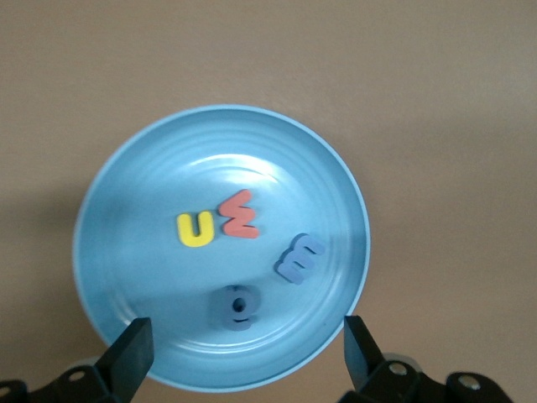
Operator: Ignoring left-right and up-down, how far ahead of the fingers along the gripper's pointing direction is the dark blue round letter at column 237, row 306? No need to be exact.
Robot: Approx. 3 inches.
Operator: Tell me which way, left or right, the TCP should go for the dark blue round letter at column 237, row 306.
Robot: Left.
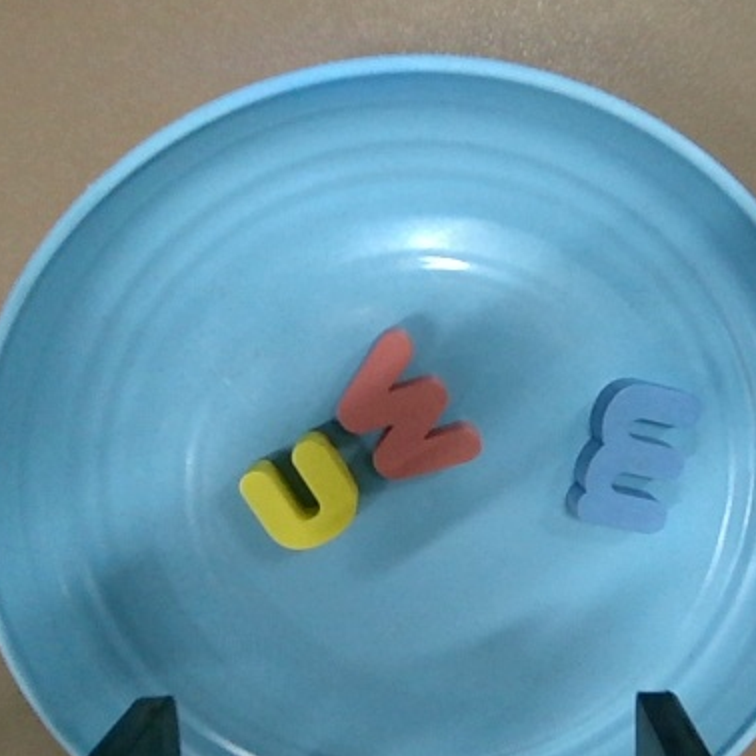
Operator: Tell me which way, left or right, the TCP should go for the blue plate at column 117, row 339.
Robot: Left.
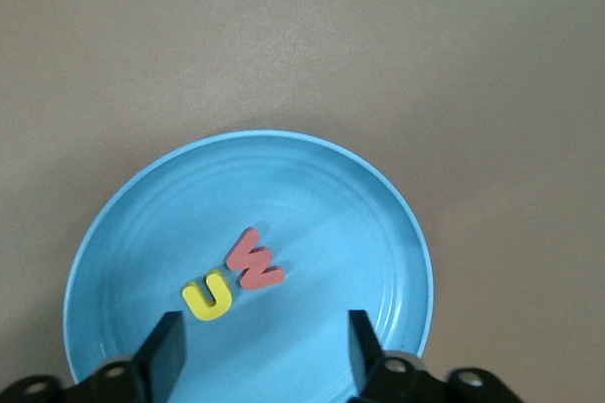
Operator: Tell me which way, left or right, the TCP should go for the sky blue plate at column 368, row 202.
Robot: Right.
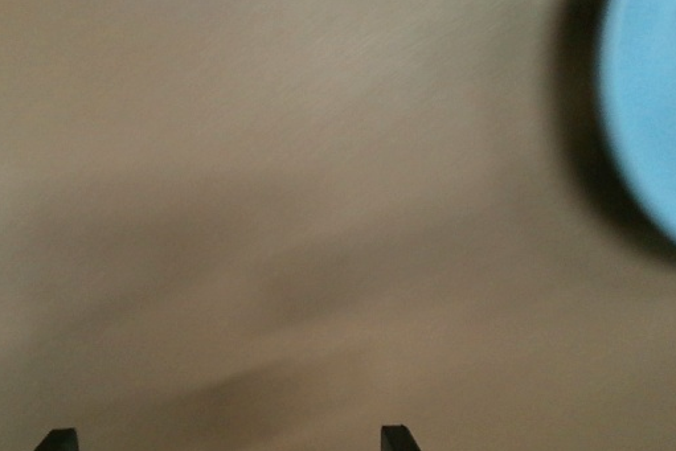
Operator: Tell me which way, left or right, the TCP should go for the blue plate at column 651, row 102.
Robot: Right.
